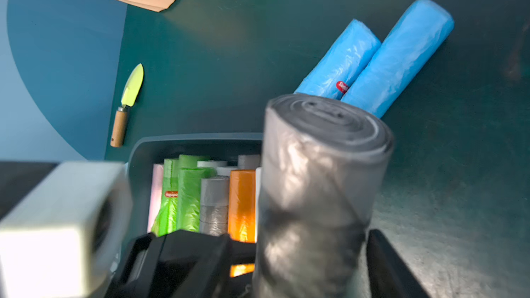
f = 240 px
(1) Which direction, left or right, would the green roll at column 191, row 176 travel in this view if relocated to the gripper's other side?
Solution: Right.
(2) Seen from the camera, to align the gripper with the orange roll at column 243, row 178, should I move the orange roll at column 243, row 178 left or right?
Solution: Right.
